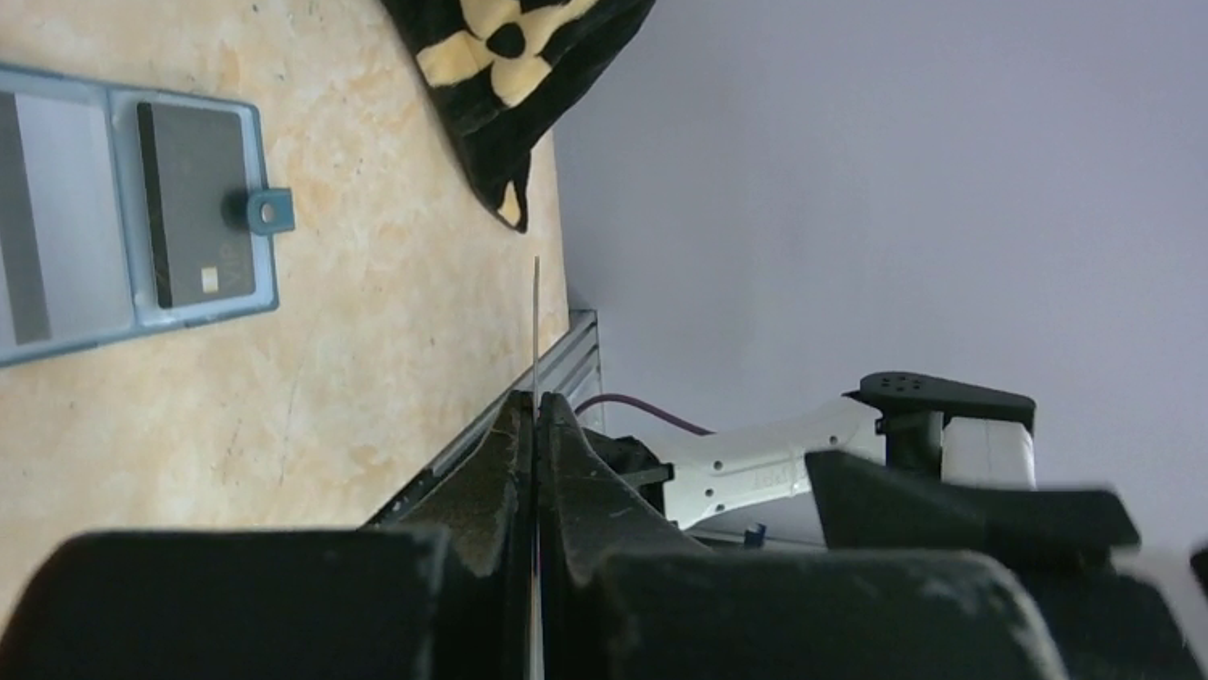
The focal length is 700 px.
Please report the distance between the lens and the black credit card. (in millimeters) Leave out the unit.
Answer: 300
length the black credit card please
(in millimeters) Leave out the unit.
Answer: 85
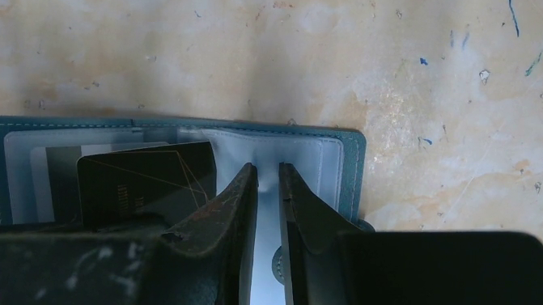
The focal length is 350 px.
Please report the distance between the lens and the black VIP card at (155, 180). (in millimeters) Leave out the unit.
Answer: 145
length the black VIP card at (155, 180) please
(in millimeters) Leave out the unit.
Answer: 53
